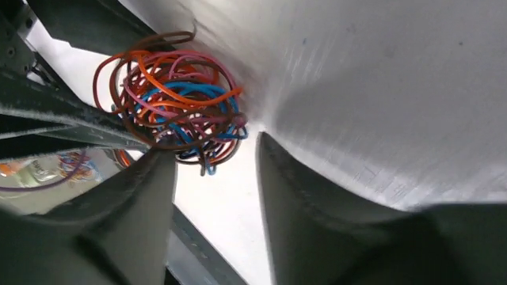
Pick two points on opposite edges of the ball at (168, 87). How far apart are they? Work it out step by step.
True span: about 7.0 cm
Edges: (123, 53), (238, 141)
Span in pixels = sqrt((238 - 123)^2 + (141 - 53)^2) = 145 px
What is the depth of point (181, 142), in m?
0.145
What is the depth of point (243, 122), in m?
0.159
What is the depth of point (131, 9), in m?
0.202
